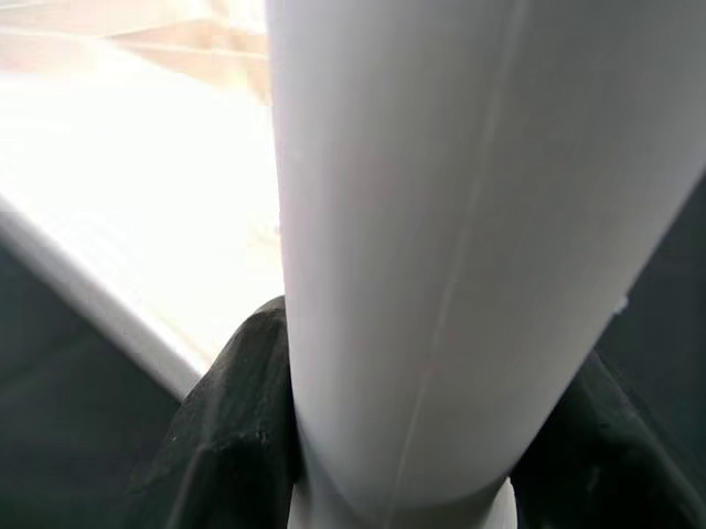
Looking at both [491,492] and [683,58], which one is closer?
[683,58]

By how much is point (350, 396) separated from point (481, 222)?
0.086 ft

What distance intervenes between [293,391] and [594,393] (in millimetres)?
40

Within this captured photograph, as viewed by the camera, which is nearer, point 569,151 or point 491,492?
point 569,151

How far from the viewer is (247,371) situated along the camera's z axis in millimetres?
62

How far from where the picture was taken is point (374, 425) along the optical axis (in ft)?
0.181

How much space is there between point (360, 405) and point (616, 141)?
40mm

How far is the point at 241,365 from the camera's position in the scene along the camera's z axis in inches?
2.50

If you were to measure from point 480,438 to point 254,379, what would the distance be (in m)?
0.030

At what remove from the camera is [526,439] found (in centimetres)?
6.0

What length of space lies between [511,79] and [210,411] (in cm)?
5.2

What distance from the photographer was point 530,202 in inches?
1.80

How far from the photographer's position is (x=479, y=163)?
1.73 inches

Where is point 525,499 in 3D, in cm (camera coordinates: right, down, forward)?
(2.5, 3.6, 6.5)

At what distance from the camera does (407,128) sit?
0.044m

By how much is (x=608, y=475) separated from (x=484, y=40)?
0.179 ft

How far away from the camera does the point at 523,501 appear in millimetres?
66

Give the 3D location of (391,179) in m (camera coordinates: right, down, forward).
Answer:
(0.004, -0.008, 0.047)

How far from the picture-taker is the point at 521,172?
4.4cm

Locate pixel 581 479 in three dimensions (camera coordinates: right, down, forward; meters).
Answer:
(0.030, 0.029, 0.058)
